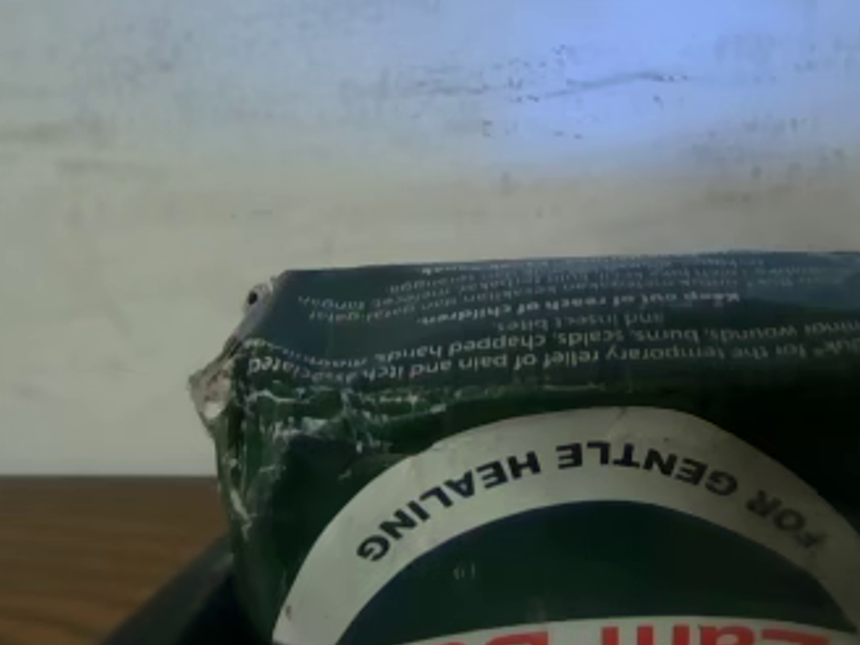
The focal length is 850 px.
Operator: From the camera's perspective on the wrist, up or down to point at the dark green Zam-Buk box near column 580, row 462?
Robot: Up, in its own frame.
